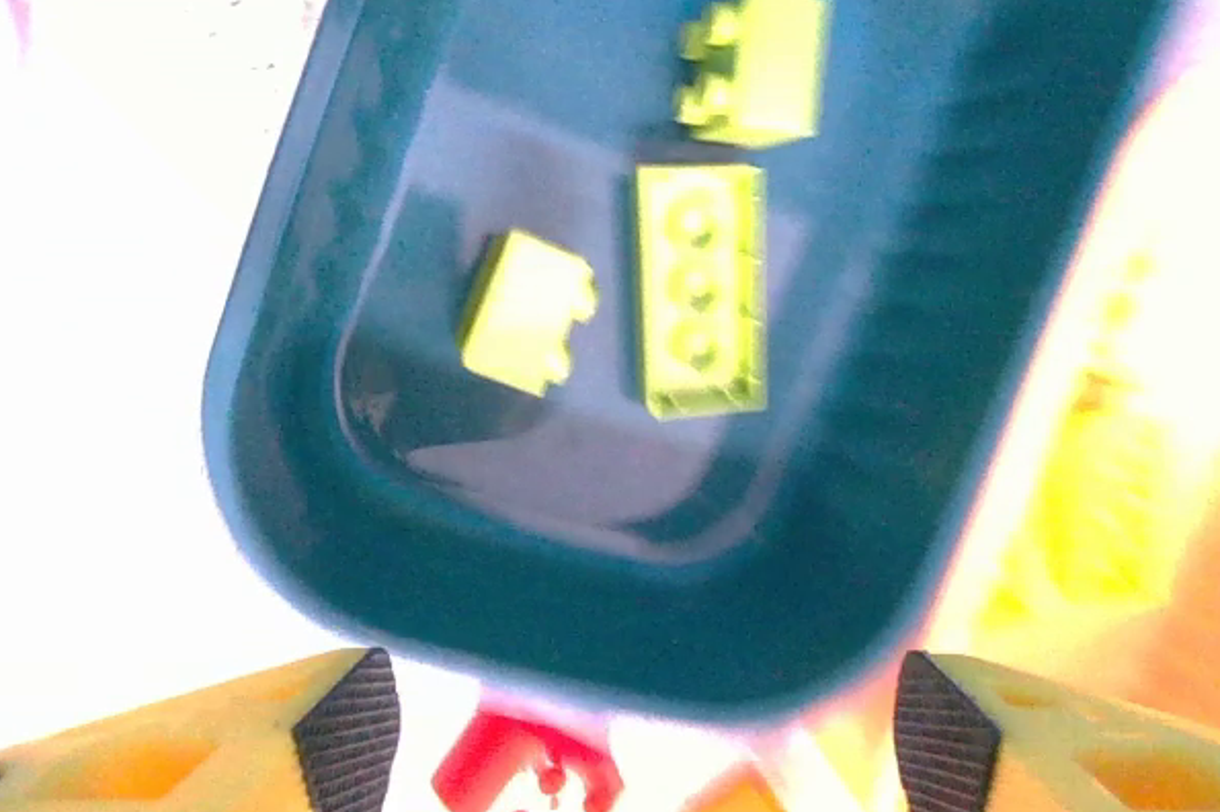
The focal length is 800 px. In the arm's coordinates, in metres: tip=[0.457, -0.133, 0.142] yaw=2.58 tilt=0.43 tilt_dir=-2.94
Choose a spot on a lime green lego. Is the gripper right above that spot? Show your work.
Lime green lego: pixel (534, 292)
Spot straight below the gripper: (496, 445)
Error right in the picture ≈ 0.007 m
Error up in the picture ≈ 0.042 m
Picture right, in the arm's axes = (cos(yaw), sin(yaw)) = (cos(2.58), sin(2.58)) = (-0.846, 0.533)
Picture up, in the arm's axes = (-sin(yaw), cos(yaw)) = (-0.533, -0.846)
Move = error right × picture right + error up × picture up = 0.007 × (-0.846, 0.533) + 0.042 × (-0.533, -0.846) = (-0.028, -0.032) m
Goal = tip + move = (0.457, -0.133) + (-0.028, -0.032) = (0.429, -0.165) m
Distance to move = √((-0.028)² + (-0.032)²) = 0.043 m
Lined up (within 0.02 m)? 0.043 ≥ 0.02, so no
